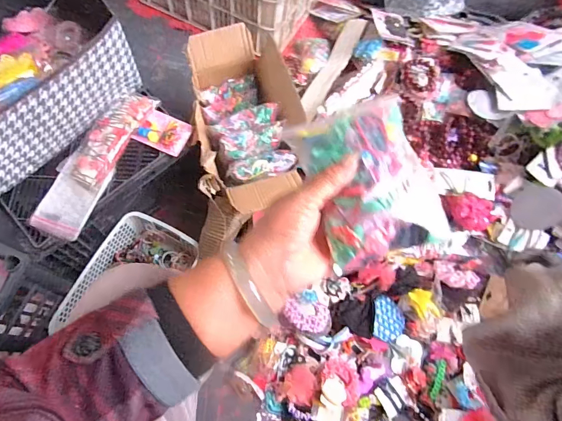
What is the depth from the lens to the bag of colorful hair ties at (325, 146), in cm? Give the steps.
Opposite edges: (339, 112), (390, 251)
Real size across the view ≈ 12.3 cm
Size in the image = √((390 − 339)² + (251 − 112)²) = 148 px
Focal length ≈ 380 px
Depth = focal length × real size / size in the image = 380 × 12.3 / 148 = 31.6 cm
